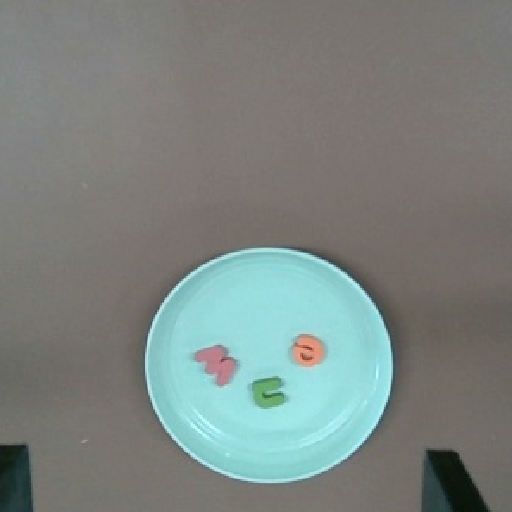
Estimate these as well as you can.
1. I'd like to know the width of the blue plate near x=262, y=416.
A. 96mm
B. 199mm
B.
